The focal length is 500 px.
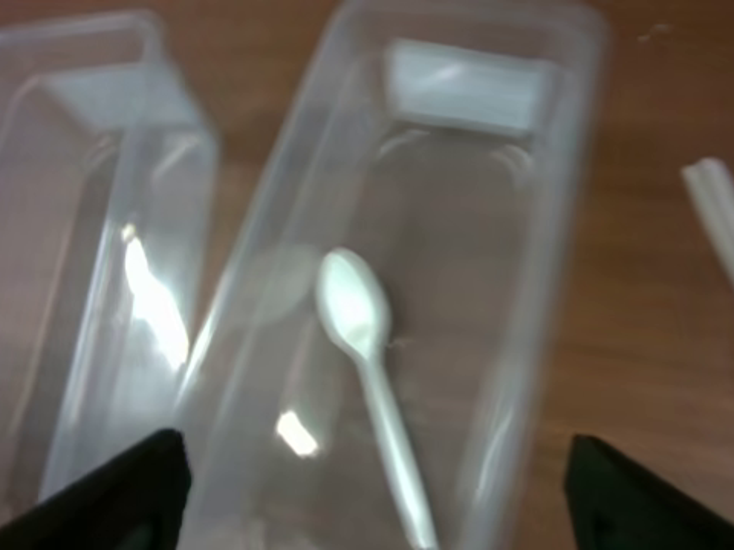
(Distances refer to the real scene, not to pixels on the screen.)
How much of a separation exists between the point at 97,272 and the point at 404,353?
226 mm

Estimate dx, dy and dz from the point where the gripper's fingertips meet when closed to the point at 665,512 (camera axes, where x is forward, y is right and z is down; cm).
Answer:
(-3.2, 3.7, -0.4)

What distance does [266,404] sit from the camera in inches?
11.74

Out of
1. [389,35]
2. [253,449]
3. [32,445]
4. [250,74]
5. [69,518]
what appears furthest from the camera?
[250,74]

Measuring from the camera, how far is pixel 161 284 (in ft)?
1.112

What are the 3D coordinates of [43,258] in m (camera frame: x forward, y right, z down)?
(0.365, -0.237, -0.012)

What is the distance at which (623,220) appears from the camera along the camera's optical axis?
296 mm

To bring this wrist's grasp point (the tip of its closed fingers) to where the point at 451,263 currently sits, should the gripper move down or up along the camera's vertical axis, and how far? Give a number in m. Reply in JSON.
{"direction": "up", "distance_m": 0.042}

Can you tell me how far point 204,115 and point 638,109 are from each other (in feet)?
1.003

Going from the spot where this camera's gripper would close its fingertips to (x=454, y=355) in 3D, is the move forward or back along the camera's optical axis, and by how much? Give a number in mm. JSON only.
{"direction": "forward", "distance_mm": 193}

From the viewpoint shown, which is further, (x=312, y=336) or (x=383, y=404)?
(x=312, y=336)

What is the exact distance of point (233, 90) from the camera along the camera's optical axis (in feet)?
1.265

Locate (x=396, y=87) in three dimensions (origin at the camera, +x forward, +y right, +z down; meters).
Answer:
(0.301, 0.018, -0.114)

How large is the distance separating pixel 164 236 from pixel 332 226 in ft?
0.402

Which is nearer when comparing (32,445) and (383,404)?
(383,404)

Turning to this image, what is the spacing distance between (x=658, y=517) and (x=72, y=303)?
0.373 meters

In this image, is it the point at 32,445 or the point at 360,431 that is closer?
the point at 360,431

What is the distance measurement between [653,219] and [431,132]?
0.149 m

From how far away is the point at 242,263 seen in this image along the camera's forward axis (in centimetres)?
33.0

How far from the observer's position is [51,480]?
1.004 feet

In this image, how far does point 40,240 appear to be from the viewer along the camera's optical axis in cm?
37.1

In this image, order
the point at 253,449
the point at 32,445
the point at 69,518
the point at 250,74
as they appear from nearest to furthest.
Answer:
1. the point at 69,518
2. the point at 253,449
3. the point at 32,445
4. the point at 250,74

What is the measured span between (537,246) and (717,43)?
192 mm

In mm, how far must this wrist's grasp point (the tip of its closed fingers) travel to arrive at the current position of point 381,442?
192

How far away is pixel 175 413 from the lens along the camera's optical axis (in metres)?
0.307

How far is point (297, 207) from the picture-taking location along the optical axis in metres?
0.340

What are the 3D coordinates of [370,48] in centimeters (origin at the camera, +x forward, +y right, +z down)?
(27.2, 0.2, -12.5)
